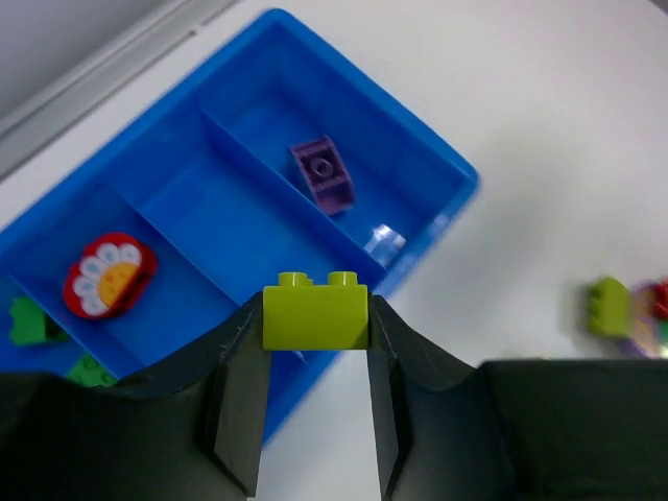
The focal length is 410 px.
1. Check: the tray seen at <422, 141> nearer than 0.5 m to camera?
Yes
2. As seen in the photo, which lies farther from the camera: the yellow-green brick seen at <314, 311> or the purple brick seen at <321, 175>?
The purple brick
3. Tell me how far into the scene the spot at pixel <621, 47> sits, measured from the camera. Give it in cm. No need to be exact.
43 cm
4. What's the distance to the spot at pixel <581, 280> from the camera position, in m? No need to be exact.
0.36 m
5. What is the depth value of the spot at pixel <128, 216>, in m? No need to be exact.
0.31 m
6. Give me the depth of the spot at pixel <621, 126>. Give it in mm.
404 mm
